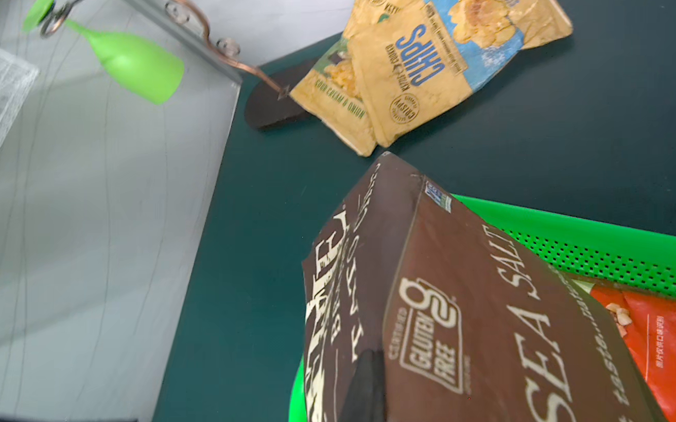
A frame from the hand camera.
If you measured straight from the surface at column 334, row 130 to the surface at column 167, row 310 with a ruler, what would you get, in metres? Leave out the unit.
0.439
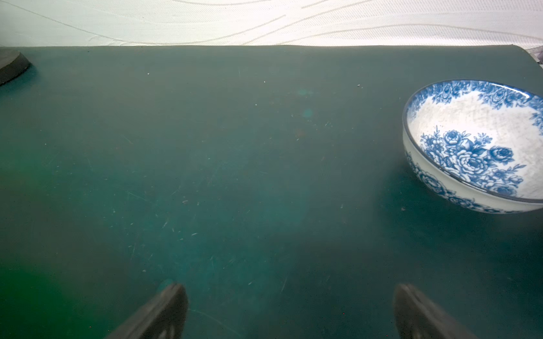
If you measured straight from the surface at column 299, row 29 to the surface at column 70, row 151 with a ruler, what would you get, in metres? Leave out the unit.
0.376
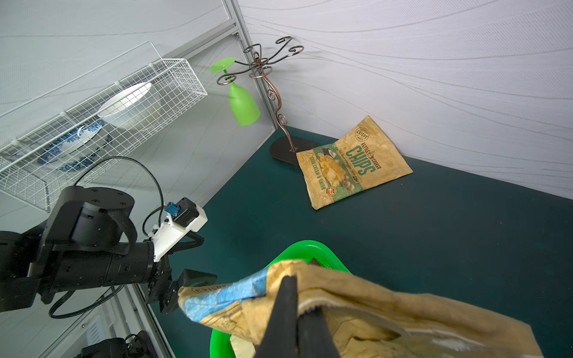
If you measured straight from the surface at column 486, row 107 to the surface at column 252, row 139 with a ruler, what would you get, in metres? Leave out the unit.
0.706
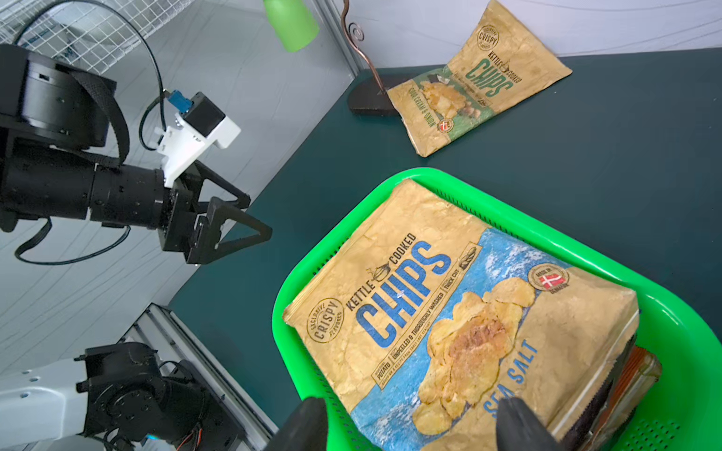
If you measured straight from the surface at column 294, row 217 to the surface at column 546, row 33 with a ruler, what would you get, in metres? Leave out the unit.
0.577
